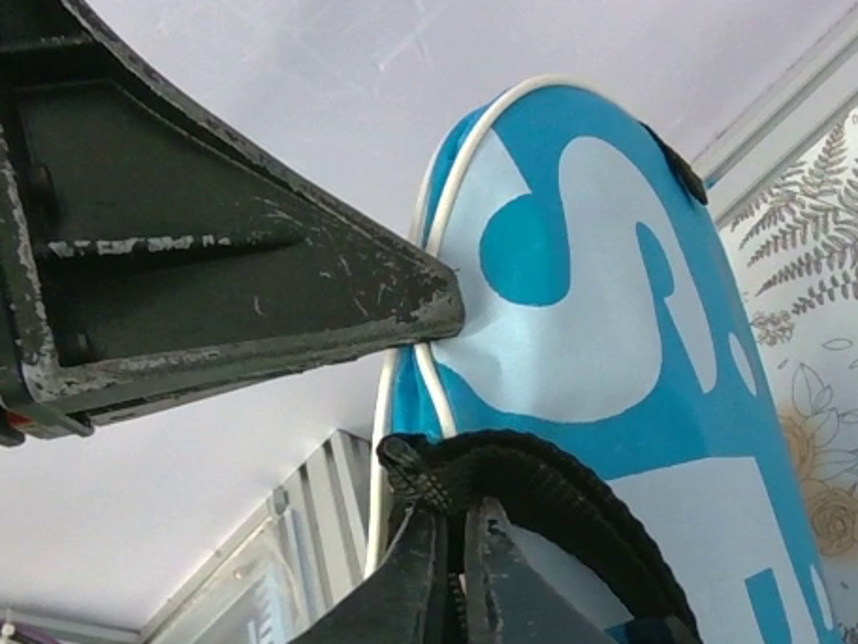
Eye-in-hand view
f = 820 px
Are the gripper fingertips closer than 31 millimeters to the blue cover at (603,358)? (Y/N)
N

